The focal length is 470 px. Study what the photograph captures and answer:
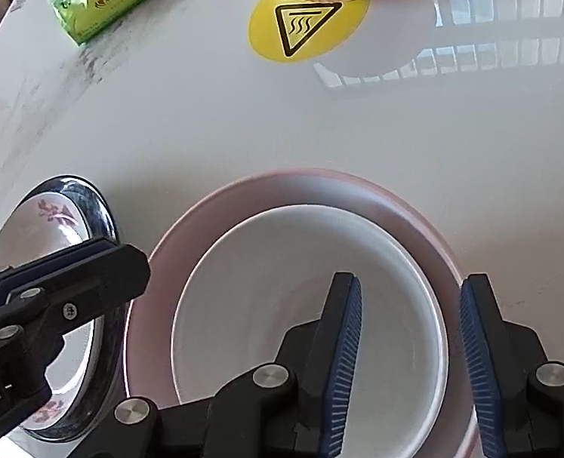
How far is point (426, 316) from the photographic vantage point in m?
0.152

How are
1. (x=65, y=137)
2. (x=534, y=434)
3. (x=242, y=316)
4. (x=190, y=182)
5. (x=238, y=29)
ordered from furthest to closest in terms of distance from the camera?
1. (x=65, y=137)
2. (x=238, y=29)
3. (x=190, y=182)
4. (x=242, y=316)
5. (x=534, y=434)

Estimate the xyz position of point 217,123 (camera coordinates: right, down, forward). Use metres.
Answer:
(-0.047, -0.072, 0.322)

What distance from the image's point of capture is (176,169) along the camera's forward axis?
1.068 ft

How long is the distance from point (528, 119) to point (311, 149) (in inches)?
5.13

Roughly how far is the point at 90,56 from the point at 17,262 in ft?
0.719

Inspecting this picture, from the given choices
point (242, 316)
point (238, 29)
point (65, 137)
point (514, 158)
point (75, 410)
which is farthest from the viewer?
point (65, 137)

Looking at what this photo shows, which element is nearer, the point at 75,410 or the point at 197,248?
the point at 197,248

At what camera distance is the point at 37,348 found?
0.345 feet

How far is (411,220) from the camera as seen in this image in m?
0.158

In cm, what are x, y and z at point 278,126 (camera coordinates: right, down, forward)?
(-0.3, -6.6, 29.8)

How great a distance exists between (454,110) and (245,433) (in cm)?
22.9

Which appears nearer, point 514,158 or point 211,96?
point 514,158

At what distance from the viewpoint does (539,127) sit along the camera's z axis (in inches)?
8.75

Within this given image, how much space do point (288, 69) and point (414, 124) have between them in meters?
0.104

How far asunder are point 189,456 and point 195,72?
32.1 cm

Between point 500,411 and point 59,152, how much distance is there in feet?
1.404

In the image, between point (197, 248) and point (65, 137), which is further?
point (65, 137)

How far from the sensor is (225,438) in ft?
0.236

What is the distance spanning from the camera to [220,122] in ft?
1.055

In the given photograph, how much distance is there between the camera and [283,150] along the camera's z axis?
290 millimetres

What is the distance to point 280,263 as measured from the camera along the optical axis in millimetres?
190

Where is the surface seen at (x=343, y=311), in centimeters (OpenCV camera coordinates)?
(1.3, 1.9, 10.3)
